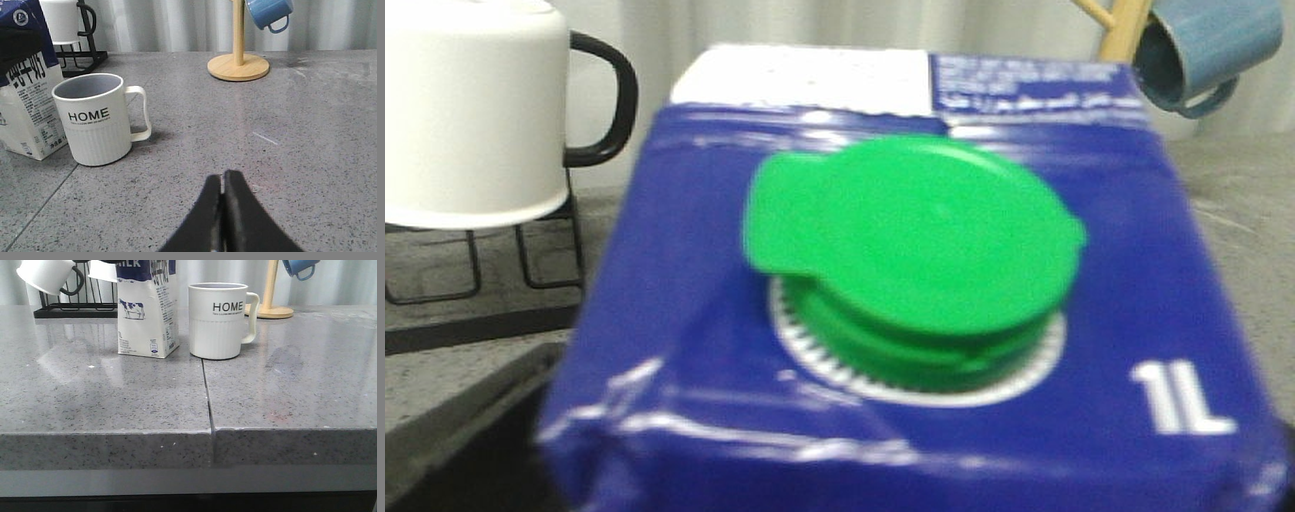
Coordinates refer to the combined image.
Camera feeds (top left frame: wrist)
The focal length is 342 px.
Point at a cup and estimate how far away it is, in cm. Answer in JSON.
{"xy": [90, 121], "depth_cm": 40.1}
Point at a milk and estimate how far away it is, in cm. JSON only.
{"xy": [25, 86], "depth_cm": 41.7}
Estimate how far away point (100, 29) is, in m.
0.85
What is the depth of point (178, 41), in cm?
84.4
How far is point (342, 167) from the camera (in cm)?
40.8
